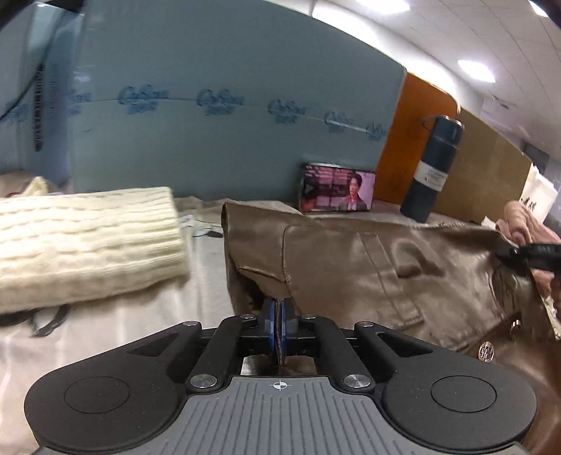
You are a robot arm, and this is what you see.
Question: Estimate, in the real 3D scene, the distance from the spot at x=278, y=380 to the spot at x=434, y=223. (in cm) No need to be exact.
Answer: 53 centimeters

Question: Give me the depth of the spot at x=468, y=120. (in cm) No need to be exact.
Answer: 44 centimeters

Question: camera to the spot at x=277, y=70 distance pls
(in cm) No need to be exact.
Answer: 26 centimeters

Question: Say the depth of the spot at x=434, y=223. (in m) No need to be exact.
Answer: 0.48 meters

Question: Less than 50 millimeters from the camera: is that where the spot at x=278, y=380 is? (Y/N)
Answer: N

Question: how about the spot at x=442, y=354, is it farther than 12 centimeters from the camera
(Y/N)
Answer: N

